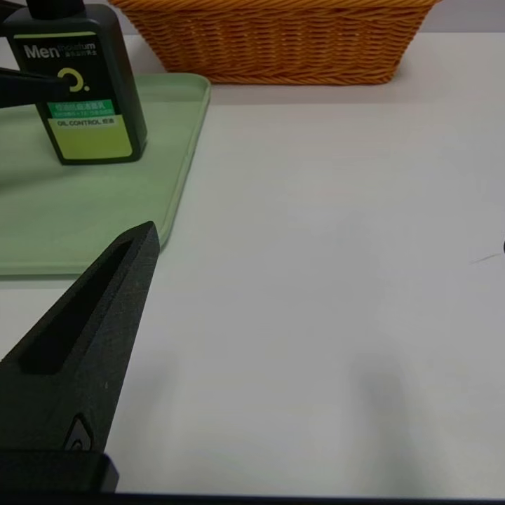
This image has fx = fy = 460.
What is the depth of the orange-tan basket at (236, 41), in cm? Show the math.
True size ≈ 23.9 cm
Edges: (147, 42), (409, 42)
Apparent size = 409 - 147 = 262 px
Distance = focal length × true size / apparent size = 460 × 23.9 / 262 = 42.0 cm
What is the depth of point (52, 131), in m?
0.319
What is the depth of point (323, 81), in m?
0.443
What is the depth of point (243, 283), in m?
0.254
